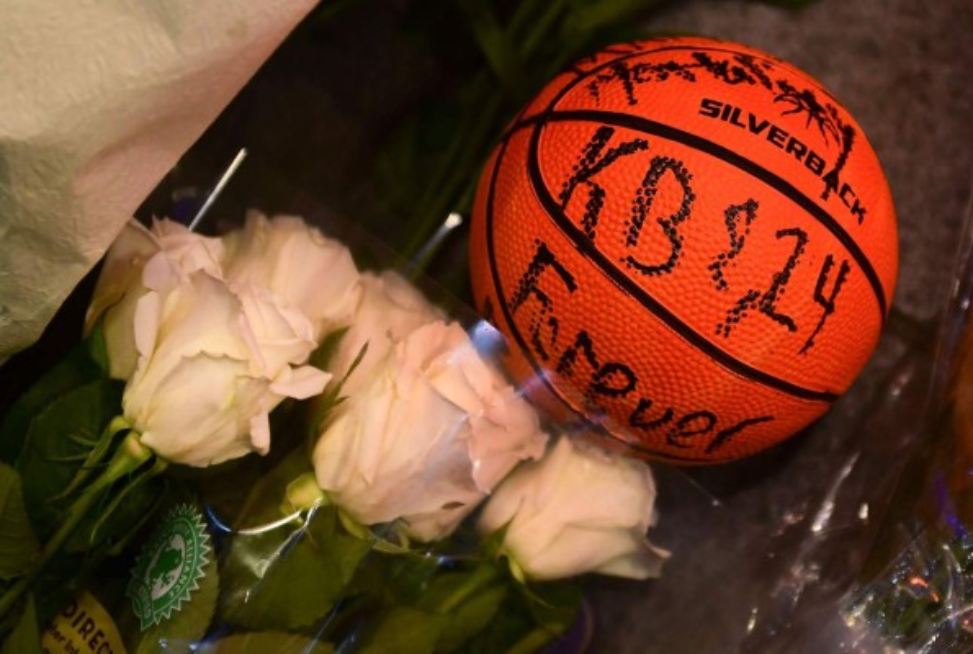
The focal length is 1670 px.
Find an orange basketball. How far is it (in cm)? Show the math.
Location: (686, 247)
Edges: (522, 113), (849, 381)
Size in pixels = sqrt((849 - 522)**2 + (381 - 113)**2) = 423 px
Physical size ~ 13.7 cm
Depth = focal length * physical size / size in pixels = 1670 * 13.7 / 423 = 54.1 cm
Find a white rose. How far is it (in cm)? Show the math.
Location: (198, 345)
Edges: (123, 234), (267, 450)
Size in pixels = sqrt((267 - 123)**2 + (450 - 234)**2) = 260 px
Physical size ~ 7.3 cm
Depth = focal length * physical size / size in pixels = 1670 * 7.3 / 260 = 46.9 cm
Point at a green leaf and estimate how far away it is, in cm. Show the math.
Location: (62, 445)
Edges: (28, 514), (98, 380)
Size in pixels = sqrt((98 - 28)**2 + (514 - 380)**2) = 151 px
Physical size ~ 4.5 cm
Depth = focal length * physical size / size in pixels = 1670 * 4.5 / 151 = 49.8 cm
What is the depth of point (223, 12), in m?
0.49
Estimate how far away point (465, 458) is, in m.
0.47
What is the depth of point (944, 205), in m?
0.71
